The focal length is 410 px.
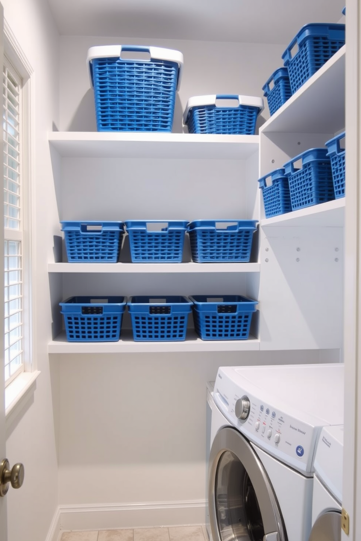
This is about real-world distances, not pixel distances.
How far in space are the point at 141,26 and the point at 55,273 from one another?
133 cm

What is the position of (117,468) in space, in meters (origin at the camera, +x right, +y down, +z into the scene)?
(-0.35, 1.09, 2.25)

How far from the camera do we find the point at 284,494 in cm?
110

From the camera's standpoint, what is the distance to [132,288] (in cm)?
225

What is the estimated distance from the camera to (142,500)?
2.26 meters

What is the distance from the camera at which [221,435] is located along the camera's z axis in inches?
59.4

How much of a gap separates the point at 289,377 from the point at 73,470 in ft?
4.51

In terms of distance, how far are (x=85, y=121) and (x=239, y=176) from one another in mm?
887

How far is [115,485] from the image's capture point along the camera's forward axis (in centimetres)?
225

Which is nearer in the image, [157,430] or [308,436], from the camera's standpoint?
[308,436]

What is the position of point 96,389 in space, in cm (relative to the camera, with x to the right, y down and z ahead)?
(-46, 65, 224)

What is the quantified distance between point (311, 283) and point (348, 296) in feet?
4.48

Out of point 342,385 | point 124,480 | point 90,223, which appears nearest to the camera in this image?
point 342,385

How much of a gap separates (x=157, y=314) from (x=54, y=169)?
0.88 meters

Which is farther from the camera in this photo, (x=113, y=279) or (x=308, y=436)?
(x=113, y=279)

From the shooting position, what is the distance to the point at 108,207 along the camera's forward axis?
2.23 metres

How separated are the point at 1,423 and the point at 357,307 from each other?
0.80 m

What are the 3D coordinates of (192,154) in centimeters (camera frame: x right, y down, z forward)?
(6, -61, 215)

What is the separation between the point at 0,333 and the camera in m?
0.90

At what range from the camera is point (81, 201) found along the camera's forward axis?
2.21 metres

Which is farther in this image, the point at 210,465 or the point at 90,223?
the point at 90,223

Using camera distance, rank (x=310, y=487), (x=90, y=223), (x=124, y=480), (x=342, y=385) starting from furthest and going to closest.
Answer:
(x=124, y=480), (x=90, y=223), (x=342, y=385), (x=310, y=487)

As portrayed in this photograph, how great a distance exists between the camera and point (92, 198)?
7.26 feet
